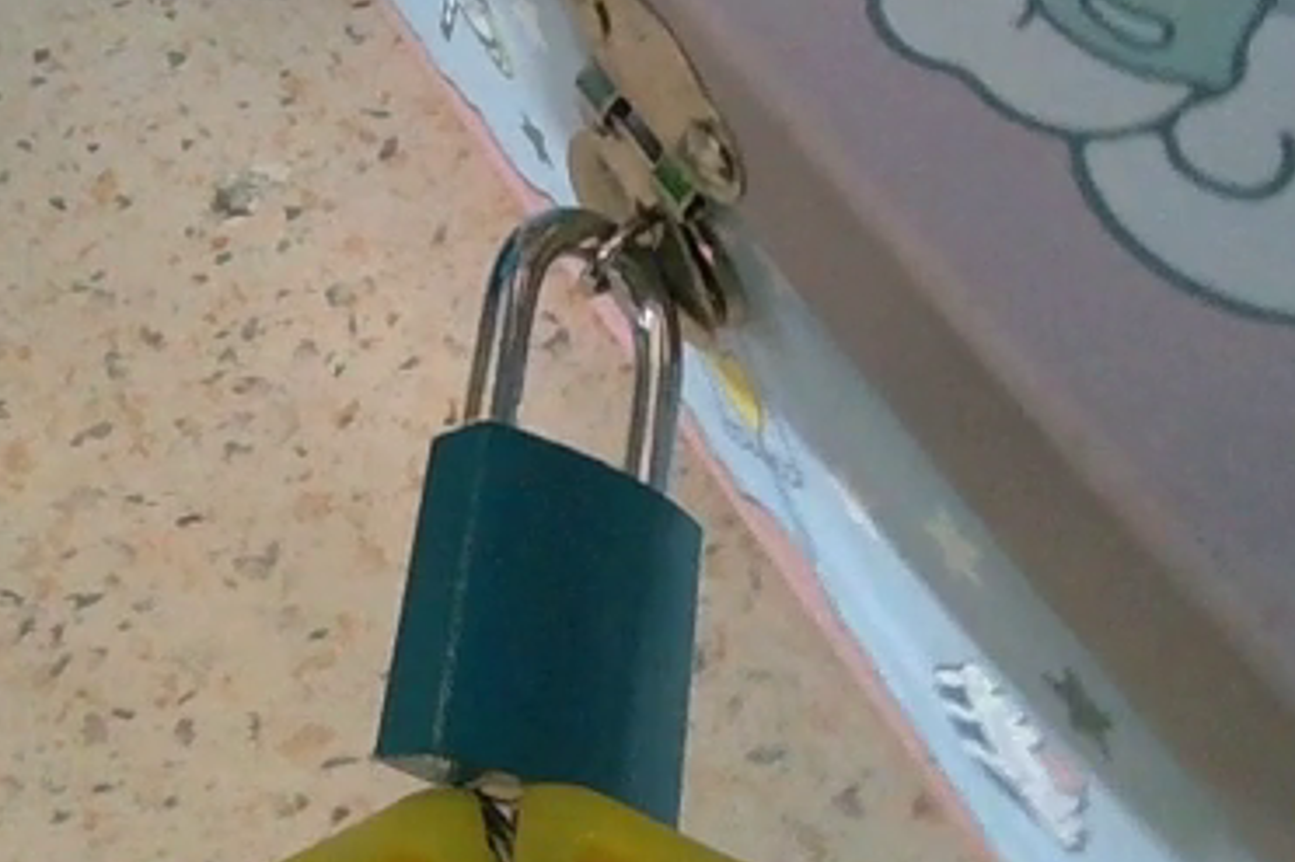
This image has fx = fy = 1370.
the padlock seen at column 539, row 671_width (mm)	21
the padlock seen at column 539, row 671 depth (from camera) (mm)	91
